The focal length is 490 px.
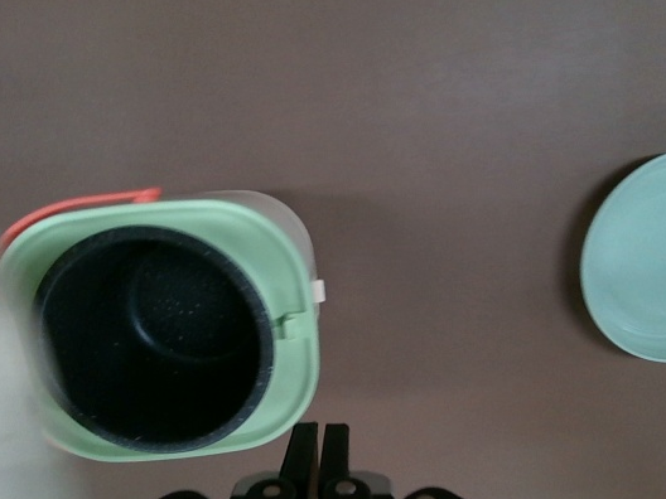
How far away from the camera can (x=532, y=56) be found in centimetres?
41.3

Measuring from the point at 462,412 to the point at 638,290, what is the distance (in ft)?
0.676

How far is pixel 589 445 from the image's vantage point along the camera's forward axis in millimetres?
480

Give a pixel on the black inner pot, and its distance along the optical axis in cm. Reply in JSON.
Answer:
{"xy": [150, 338], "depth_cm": 37.5}

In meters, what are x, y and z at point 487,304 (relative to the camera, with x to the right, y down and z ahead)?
(0.147, 0.052, 0.453)

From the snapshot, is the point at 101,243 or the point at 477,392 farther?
the point at 477,392

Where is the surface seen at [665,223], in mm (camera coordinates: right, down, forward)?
(306, -24, 431)

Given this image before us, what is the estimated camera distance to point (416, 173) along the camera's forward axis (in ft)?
1.418

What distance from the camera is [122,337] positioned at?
351 millimetres

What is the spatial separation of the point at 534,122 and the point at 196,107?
0.293 m

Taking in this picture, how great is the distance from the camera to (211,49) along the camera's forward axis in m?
0.415

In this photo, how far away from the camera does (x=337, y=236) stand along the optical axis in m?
0.443

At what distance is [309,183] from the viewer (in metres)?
0.435

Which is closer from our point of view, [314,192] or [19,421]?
[19,421]

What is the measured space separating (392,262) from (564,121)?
196mm

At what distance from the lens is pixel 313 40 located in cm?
41.3

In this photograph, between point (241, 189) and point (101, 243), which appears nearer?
point (101, 243)

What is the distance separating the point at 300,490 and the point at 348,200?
338 mm
